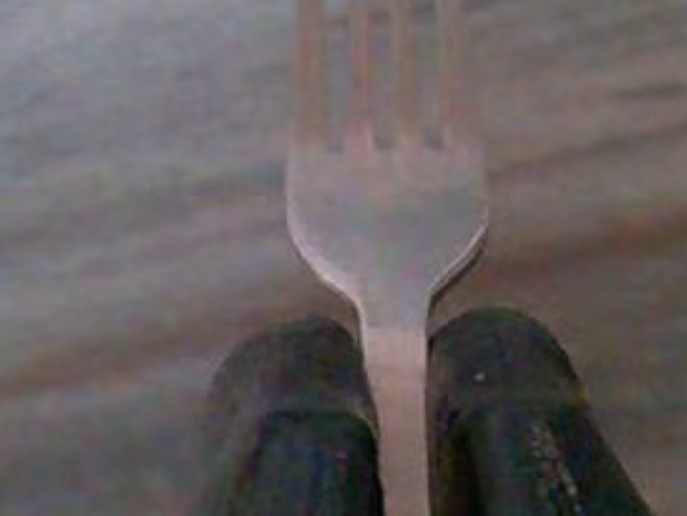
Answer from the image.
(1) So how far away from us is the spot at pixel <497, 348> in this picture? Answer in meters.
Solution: Estimated at 0.093m.
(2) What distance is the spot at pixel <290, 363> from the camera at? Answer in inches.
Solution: Estimated at 3.5in.
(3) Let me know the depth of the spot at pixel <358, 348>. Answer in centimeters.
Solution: Approximately 10.3cm.
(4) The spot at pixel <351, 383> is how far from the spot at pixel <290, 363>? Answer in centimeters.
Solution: That's roughly 0.6cm.
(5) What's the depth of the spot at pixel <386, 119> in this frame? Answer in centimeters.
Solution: 13.3cm, roughly.
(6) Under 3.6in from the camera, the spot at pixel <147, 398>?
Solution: No
